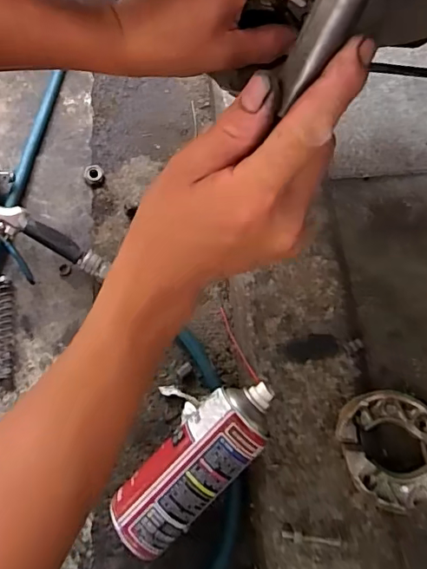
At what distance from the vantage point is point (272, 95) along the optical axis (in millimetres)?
213

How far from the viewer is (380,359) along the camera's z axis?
0.558 meters

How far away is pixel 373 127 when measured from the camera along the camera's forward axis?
60.0 centimetres

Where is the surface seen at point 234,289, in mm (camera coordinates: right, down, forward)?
(20, -4, 565)

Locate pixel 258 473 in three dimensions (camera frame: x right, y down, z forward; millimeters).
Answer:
(38, 171, 525)

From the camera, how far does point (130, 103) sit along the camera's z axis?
629mm

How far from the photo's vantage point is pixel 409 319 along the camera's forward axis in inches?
22.35

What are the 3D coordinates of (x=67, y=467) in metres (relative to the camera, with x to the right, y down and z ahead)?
(-0.086, 0.099, 0.298)

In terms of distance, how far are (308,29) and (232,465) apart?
15.27 inches

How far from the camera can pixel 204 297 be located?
594 millimetres

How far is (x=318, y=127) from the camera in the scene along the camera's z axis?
0.671ft

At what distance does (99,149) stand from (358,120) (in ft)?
1.080

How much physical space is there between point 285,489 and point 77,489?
0.889ft

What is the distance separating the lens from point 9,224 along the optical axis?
0.533 metres

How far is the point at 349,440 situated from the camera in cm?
51.3
